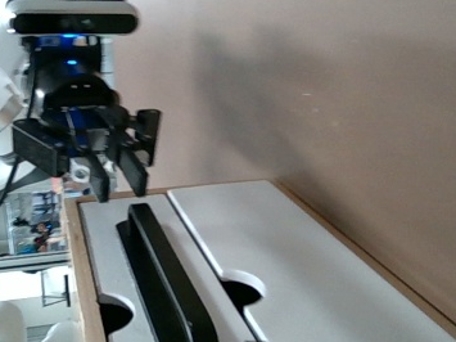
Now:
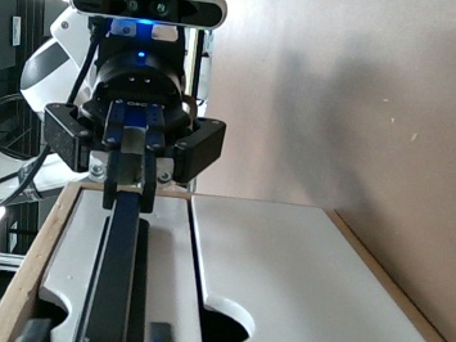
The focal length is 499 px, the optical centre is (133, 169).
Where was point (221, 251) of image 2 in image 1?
[214, 233]
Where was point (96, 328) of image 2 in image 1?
[188, 316]
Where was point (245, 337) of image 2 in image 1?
[259, 295]
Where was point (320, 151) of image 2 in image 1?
[252, 129]
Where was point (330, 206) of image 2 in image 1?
[272, 176]
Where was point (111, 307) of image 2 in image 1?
[188, 299]
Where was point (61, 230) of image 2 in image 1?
[85, 244]
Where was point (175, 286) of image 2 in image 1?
[194, 269]
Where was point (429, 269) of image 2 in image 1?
[362, 215]
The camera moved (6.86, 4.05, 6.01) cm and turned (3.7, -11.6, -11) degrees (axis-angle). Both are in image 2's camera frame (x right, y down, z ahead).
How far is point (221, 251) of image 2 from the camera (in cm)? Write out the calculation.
Match in image 1: (214, 233)
Lens distortion: small
With the camera's turn undone = (214, 233) rotated by (-3.7, 11.6, 11) degrees = (306, 296)
Parallax in x = 306 - 221 = 85 px
Pixels from centre = 306 - 133 = 173 px
Depth = (focal length * move right - pixels from centre * move ahead) / parallax = (499 * 6.86 - 173 * 6.01) / 85 = (3423.14 - 1039.73) / 85 = 2383.41 / 85 = 28.0 cm
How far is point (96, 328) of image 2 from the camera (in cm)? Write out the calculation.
Match in image 1: (188, 316)
Lens distortion: small
With the camera's turn undone = (188, 316) rotated by (-3.7, 11.6, 11) degrees = (261, 377)
Parallax in x = 261 - 96 = 165 px
Pixels from centre = 261 - 133 = 128 px
Depth = (focal length * move right - pixels from centre * move ahead) / parallax = (499 * 6.86 - 128 * 6.01) / 165 = (3423.14 - 769.28) / 165 = 2653.86 / 165 = 16.1 cm
